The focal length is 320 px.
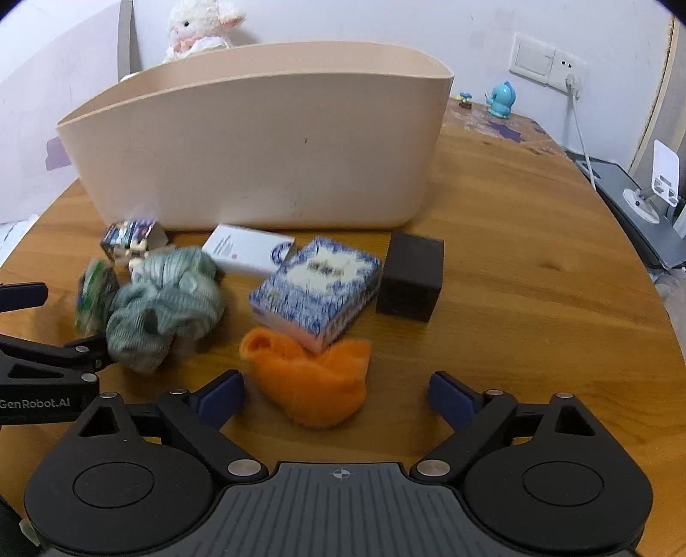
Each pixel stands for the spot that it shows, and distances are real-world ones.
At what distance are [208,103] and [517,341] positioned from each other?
217 mm

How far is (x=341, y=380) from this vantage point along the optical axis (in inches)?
5.23

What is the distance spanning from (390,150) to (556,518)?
176 millimetres

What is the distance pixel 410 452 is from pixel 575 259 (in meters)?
0.217

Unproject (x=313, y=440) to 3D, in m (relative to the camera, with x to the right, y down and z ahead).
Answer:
(-0.012, 0.063, 0.136)

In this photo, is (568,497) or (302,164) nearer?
(568,497)

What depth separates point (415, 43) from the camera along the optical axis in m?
0.424

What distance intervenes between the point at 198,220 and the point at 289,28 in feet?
1.624

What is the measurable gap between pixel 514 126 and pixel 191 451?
1.918 ft

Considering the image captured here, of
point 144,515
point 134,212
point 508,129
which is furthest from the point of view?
point 508,129

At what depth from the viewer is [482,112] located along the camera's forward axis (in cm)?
44.7

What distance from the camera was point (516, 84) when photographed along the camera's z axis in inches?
17.31

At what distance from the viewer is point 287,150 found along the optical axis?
16.1 centimetres

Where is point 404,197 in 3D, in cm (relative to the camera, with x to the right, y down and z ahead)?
(4.2, -6.6, 19.6)

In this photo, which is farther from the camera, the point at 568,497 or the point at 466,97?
the point at 466,97

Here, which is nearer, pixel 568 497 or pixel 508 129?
pixel 568 497

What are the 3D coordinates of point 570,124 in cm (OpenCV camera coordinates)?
(48.1, -37.0, 46.4)

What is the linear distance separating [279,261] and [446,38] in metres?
0.544

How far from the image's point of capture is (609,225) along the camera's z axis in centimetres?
26.2

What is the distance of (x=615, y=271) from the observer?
0.214 metres

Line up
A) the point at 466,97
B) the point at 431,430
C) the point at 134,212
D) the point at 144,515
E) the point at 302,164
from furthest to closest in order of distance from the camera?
the point at 466,97 > the point at 134,212 > the point at 302,164 > the point at 431,430 > the point at 144,515

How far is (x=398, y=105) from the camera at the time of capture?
0.139 metres

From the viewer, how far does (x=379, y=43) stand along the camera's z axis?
245 mm
